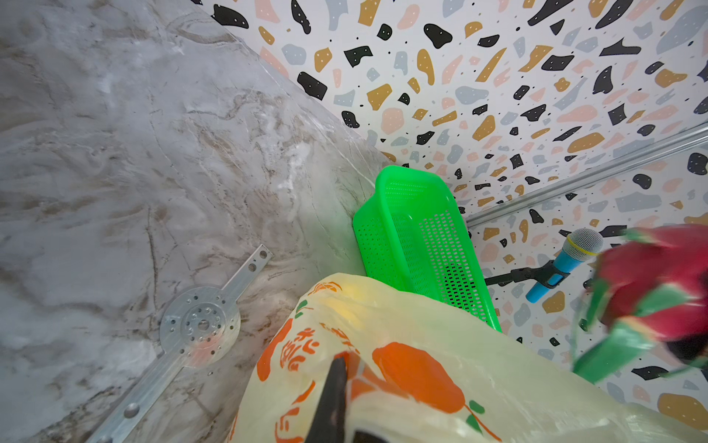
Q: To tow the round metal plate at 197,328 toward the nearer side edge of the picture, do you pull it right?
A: no
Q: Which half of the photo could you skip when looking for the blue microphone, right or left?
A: left
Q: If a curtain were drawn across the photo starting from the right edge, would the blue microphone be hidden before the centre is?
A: yes
